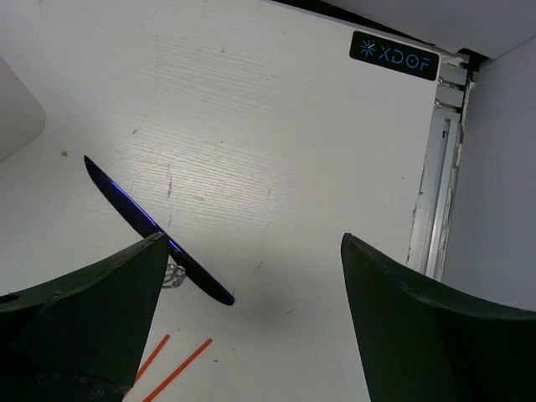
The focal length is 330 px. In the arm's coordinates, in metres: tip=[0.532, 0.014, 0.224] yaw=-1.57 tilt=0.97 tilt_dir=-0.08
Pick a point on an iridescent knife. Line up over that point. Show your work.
Iridescent knife: at (126, 205)
Going straight down, the gripper lands at: (240, 236)
Gap right in the image: about -0.120 m
Gap up in the image: about 0.031 m
Image right, in the arm's axes = (cos(yaw), sin(yaw)) = (cos(-1.57), sin(-1.57)) = (0.001, -1.000)
Image up, in the arm's axes = (-sin(yaw), cos(yaw)) = (1.000, 0.001)
Move = gap right * image right + gap up * image up = -0.120 * (0.001, -1.000) + 0.031 * (1.000, 0.001) = (0.031, 0.120) m
New position = tip + move = (0.532, 0.014) + (0.031, 0.120) = (0.563, 0.134) m
Distance to move = sqrt(0.031^2 + 0.120^2) = 0.124 m
Lined up to begin with (within 0.02 m)? 0.124 >= 0.02, so no
